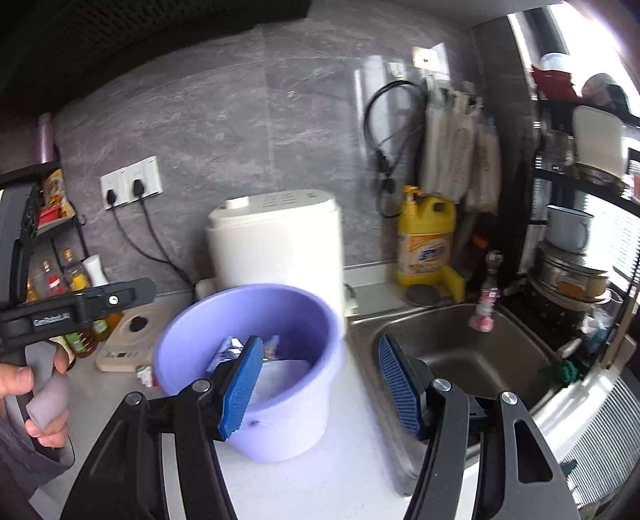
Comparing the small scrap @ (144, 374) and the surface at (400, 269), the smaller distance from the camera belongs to the small scrap @ (144, 374).
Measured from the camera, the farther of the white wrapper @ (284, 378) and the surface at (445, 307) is the surface at (445, 307).
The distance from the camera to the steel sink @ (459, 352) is 0.54 meters.
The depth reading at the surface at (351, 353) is 0.41 meters.
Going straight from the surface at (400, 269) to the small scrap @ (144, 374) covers 0.59 meters.
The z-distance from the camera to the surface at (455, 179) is 0.46 meters.
